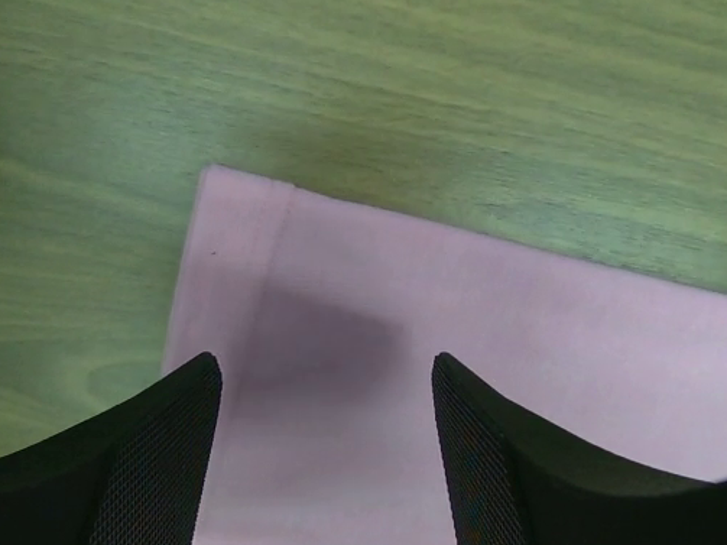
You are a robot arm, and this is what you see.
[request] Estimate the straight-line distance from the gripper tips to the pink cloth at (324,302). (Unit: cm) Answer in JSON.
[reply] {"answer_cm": 2.4}
